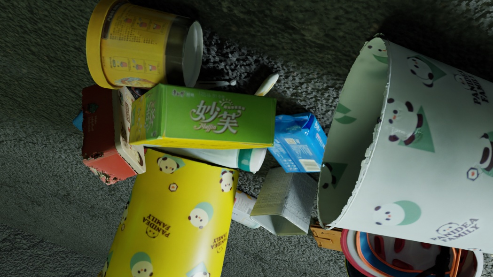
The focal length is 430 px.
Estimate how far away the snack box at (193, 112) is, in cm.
62.4
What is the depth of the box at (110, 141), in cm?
72.0
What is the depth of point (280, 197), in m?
0.803
